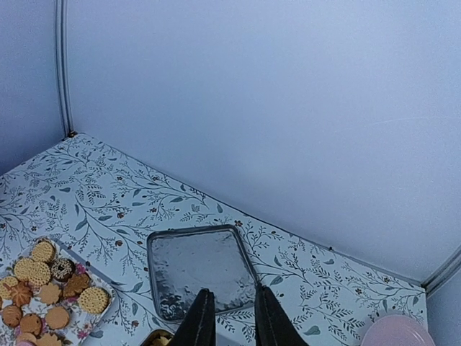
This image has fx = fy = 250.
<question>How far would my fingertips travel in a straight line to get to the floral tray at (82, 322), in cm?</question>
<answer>34.8 cm</answer>
